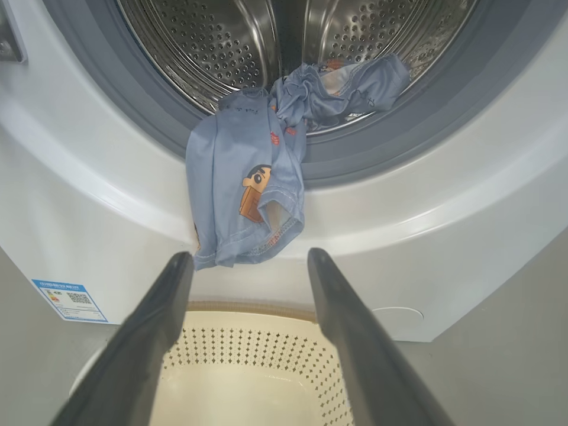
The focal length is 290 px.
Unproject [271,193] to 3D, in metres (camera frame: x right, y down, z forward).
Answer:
(-0.010, -0.015, 0.226)

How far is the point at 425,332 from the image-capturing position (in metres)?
0.468

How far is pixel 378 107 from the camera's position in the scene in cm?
28.6

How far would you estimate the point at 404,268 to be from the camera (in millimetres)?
335

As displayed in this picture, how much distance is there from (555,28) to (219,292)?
0.375 meters

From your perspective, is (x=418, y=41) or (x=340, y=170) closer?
(x=340, y=170)

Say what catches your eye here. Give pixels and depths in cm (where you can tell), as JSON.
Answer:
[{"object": "blue label", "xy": [68, 300], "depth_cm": 35.7}, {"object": "drum", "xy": [246, 35]}]

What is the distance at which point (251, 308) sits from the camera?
359 mm

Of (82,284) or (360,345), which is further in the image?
(82,284)

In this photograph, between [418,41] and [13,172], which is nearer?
[13,172]

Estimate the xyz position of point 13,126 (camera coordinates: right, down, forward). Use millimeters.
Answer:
(-204, -65, 196)

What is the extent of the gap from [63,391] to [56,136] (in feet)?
1.190

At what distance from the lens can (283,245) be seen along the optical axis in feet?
0.840

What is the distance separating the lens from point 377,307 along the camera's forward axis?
402mm

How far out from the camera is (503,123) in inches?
9.17

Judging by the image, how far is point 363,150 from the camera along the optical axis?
0.815ft

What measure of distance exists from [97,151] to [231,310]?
0.760 feet

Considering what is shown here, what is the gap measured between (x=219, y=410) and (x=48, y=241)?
0.302 meters
